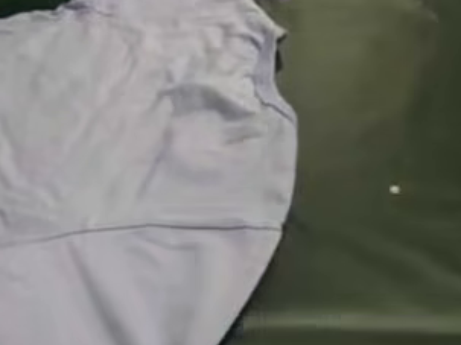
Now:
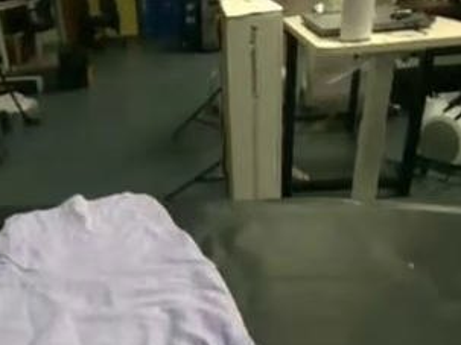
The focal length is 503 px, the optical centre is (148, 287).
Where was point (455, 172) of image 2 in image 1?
out of view
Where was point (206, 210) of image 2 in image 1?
out of view
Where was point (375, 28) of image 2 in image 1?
out of view
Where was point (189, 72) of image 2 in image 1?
out of view
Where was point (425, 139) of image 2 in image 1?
out of view
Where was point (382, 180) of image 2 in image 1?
out of view
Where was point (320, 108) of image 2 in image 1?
out of view
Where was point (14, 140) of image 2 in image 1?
out of view
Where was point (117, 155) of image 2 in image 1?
out of view
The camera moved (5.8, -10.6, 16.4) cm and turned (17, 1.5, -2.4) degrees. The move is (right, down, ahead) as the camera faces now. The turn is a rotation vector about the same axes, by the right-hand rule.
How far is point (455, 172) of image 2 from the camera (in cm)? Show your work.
In image 1: out of view, so can't triangulate
Estimated depth ≈ 234.1 cm
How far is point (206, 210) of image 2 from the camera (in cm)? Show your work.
In image 1: out of view, so can't triangulate
Estimated depth ≈ 47.3 cm
